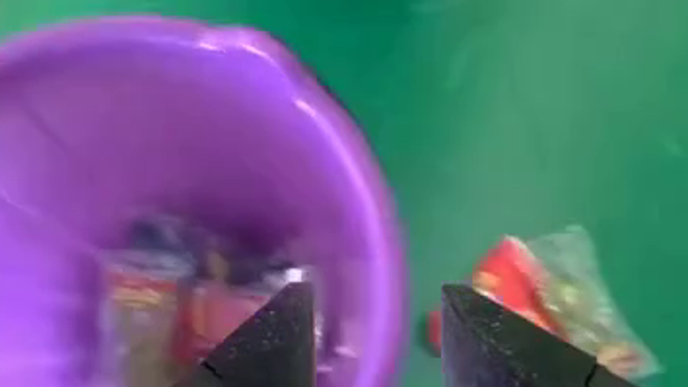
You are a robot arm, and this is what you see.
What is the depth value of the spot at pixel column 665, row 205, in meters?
~0.33 meters.

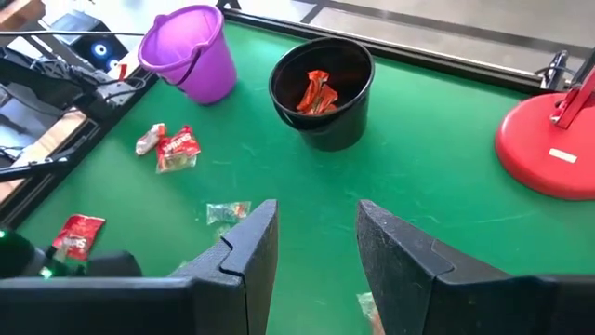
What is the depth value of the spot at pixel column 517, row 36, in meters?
~1.50 meters.

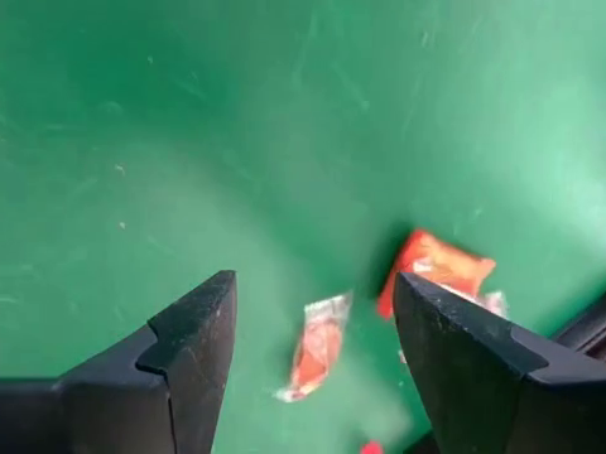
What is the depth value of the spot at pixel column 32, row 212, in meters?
~0.15 meters.

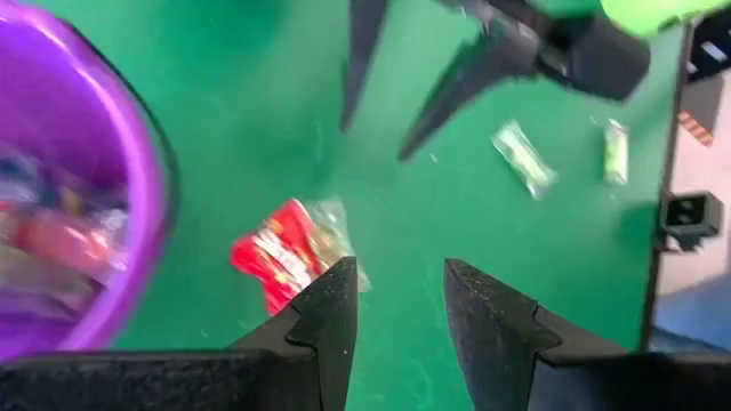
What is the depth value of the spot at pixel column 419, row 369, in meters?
~0.31 meters.

